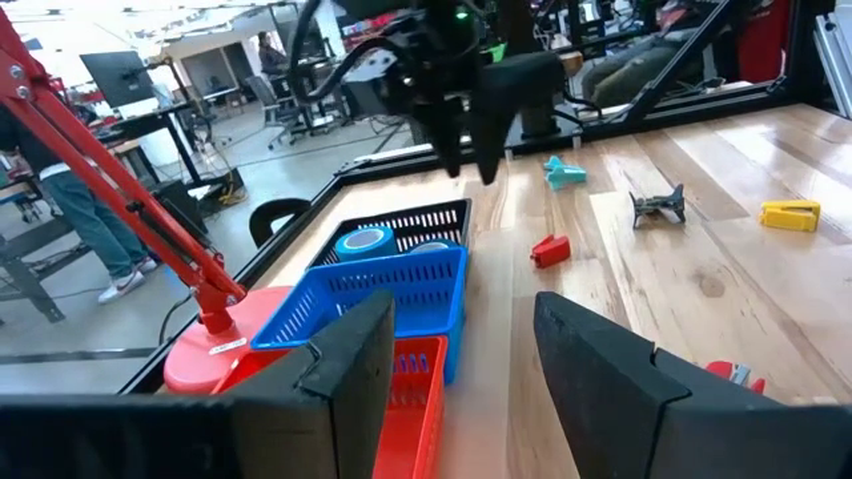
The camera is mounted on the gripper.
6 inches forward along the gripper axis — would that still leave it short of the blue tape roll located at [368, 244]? Yes.
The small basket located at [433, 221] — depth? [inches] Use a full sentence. The camera sees the small basket located at [433, 221] at a depth of 19.2 inches.
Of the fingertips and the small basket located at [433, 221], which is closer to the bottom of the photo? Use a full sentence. The fingertips are closer to the bottom edge than the small basket located at [433, 221].
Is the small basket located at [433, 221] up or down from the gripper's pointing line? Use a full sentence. To aim directly at the small basket located at [433, 221], the end effector must shift, in its own frame, down.
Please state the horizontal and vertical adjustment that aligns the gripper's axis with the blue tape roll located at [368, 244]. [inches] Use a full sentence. The in-plane displacement from the gripper axis to the blue tape roll located at [368, 244] amounts to 2.9 inches left and 3.7 inches down.
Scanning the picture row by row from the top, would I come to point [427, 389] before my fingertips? No.
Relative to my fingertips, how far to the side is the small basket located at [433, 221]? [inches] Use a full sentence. The sideways correction needed to align the end effector with the small basket located at [433, 221] is 0.3 inches left.
